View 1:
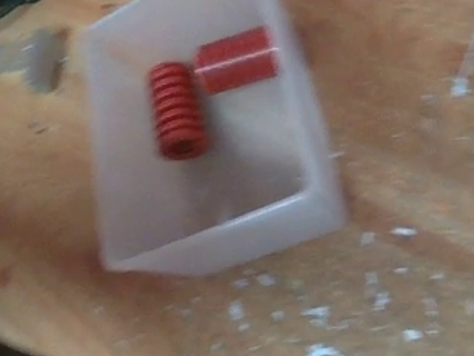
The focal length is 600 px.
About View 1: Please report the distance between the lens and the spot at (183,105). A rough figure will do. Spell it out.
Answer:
Fourteen inches
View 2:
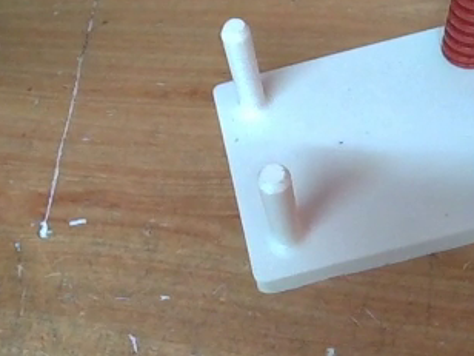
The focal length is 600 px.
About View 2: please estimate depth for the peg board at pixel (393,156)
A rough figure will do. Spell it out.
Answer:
Twelve inches
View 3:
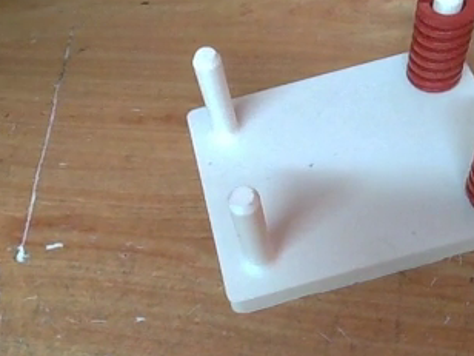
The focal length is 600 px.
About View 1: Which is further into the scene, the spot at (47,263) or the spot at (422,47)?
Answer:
The spot at (47,263)
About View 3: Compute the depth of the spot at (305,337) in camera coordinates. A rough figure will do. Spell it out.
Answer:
Eleven inches
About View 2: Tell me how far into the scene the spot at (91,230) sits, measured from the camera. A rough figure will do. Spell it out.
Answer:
Thirteen inches
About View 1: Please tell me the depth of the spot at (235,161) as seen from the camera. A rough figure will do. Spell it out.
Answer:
Fourteen inches
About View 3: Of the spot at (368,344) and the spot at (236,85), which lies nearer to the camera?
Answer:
The spot at (368,344)
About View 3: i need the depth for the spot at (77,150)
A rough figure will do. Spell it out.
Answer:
Fourteen inches
